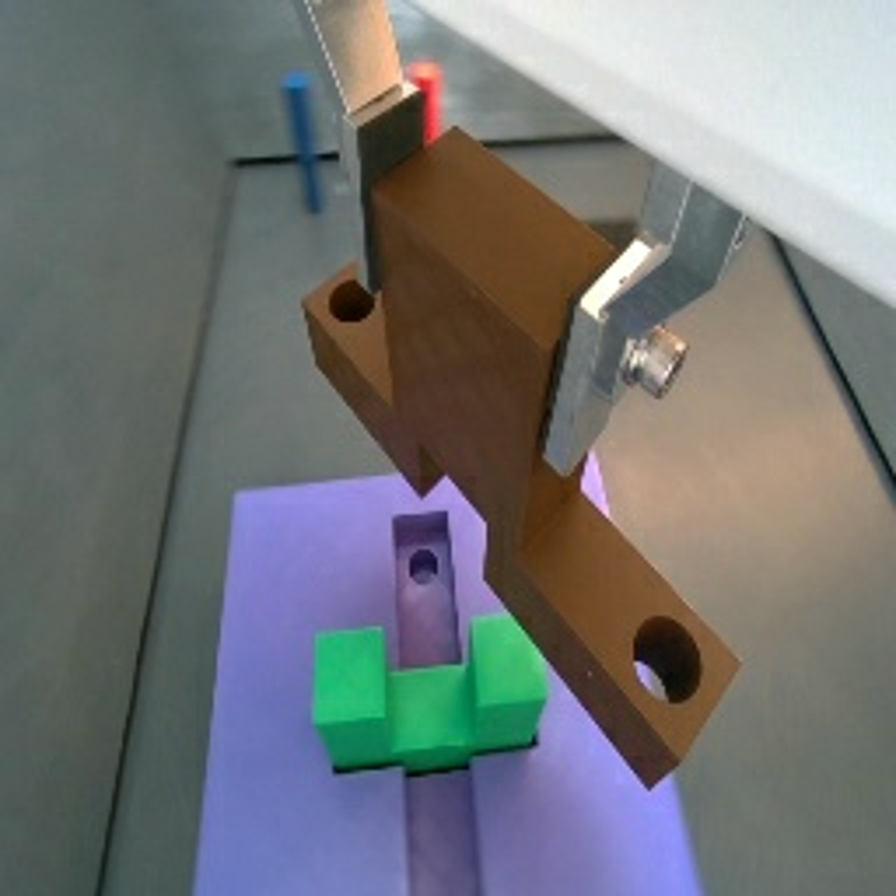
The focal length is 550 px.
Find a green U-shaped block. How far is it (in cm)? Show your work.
Pixel: (369, 715)
Endpoints: (312, 708), (545, 685)
Size in pixels = √((545 − 312)² + (708 − 685)²) = 234 px
True size ≈ 10.0 cm
Depth = focal length × true size ÷ size in pixels = 550 × 10.0 ÷ 234 = 23.5 cm
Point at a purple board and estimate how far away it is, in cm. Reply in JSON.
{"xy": [565, 817], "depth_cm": 26.0}
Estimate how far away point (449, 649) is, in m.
0.319
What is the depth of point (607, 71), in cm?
7.1
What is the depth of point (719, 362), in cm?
46.0
